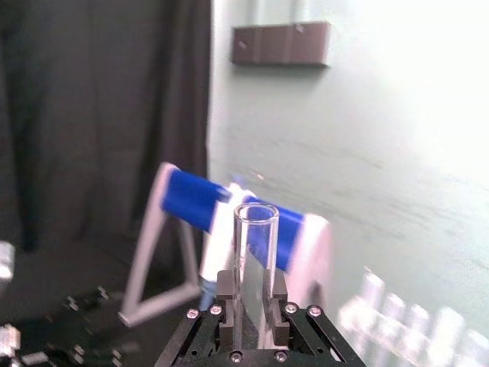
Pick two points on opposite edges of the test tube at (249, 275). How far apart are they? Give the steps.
Real size ≈ 1.6 cm
Endpoints: (234, 275), (273, 276)
Size in the image = √((273 − 234)² + (276 − 275)²) = 39 px
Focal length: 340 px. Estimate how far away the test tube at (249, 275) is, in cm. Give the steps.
Distance from the camera = focal length × real size ÷ size in the image = 340 × 1.6 ÷ 39 = 13.9 cm
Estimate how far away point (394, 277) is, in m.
0.718
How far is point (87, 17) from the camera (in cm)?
70.5
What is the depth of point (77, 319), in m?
0.414
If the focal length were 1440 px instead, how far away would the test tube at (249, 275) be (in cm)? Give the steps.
Distance from the camera = focal length × real size ÷ size in the image = 1440 × 1.6 ÷ 39 = 59.1 cm
